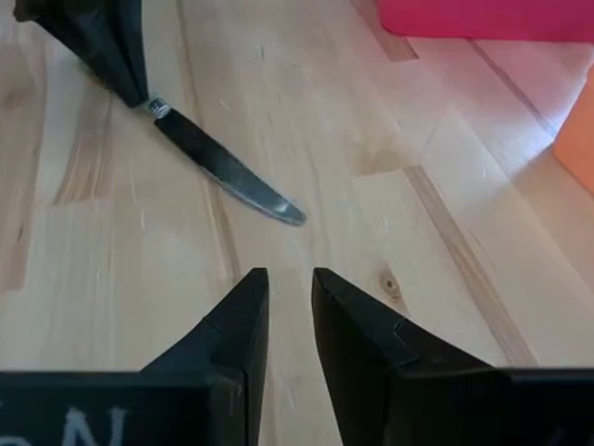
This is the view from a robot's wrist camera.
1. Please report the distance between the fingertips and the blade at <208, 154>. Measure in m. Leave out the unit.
0.144
